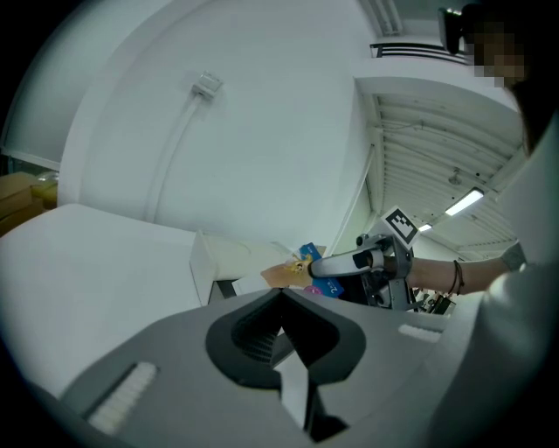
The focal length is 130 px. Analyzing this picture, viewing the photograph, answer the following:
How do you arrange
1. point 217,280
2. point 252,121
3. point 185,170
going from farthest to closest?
point 252,121
point 185,170
point 217,280

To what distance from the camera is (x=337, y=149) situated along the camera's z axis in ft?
3.299

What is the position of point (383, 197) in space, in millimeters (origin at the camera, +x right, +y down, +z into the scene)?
(3326, -843, 3529)

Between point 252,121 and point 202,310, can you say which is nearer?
point 202,310

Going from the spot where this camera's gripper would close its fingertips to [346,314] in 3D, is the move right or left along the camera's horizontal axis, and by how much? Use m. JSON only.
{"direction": "right", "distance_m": 0.031}

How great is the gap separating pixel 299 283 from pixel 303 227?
932mm

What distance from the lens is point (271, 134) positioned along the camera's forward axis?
1.820ft

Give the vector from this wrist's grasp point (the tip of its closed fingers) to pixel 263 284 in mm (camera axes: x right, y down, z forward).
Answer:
(-30, 29, 57)

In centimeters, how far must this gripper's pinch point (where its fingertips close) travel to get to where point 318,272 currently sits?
7.4

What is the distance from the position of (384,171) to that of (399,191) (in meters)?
0.852

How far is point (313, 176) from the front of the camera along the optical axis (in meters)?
0.906

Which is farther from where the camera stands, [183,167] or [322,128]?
[322,128]

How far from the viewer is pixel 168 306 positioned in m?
0.153

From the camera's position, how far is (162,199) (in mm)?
361

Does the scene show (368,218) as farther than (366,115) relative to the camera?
Yes

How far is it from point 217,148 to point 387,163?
3.131m

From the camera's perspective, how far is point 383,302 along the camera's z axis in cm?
14.9

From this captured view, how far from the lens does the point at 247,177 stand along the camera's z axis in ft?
1.865

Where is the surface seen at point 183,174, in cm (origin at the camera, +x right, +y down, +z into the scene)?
(-33.4, -17.2, 38.6)

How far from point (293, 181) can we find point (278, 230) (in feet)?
1.082

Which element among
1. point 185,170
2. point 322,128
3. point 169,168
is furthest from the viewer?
point 322,128

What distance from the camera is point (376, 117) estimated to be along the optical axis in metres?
1.155

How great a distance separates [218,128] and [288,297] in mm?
561

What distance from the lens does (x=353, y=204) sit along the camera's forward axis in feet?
5.841

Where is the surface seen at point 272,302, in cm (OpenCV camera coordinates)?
(-0.6, 5.9, 9.0)

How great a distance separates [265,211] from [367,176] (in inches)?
118.63

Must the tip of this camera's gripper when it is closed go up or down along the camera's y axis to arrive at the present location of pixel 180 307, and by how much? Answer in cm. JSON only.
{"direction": "down", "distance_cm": 8.5}
